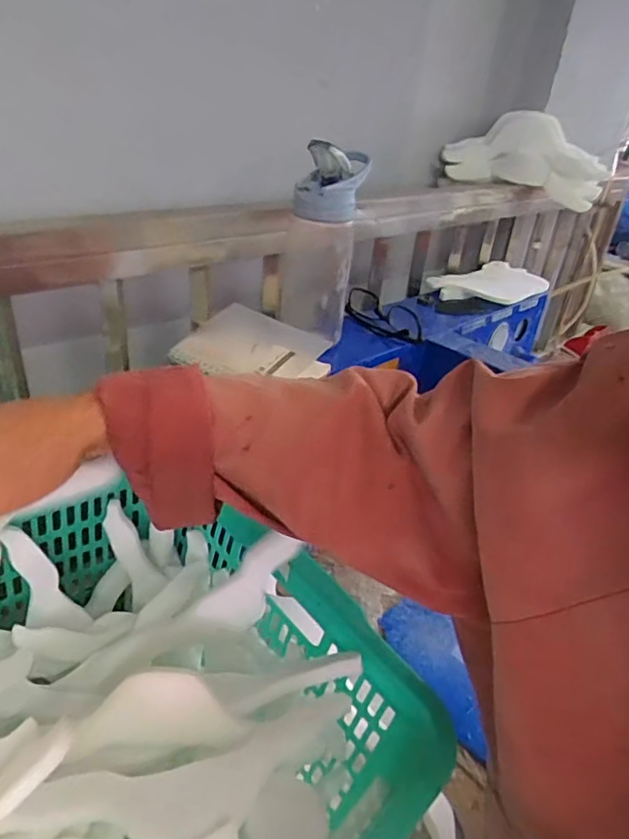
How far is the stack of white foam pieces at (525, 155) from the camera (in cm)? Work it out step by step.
Endpoints: (446, 144), (604, 184)
True size ≈ 29.3 cm
Size in the image = √((604 - 446)² + (184 - 144)²) = 163 px
Focal length ≈ 560 px
Distance from the camera = focal length × true size / size in the image = 560 × 29.3 / 163 = 100.7 cm
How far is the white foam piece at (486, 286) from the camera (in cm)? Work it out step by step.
Endpoints: (428, 278), (549, 287)
True size ≈ 19.7 cm
Size in the image = √((549 - 428)² + (287 - 278)²) = 121 px
Distance from the camera = focal length × true size / size in the image = 560 × 19.7 / 121 = 91.2 cm
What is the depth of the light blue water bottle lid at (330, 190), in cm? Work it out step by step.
Endpoints: (329, 142), (305, 220)
True size ≈ 8.5 cm
Size in the image = √((329 - 305)² + (220 - 142)²) = 82 px
Distance from the camera = focal length × true size / size in the image = 560 × 8.5 / 82 = 58.0 cm
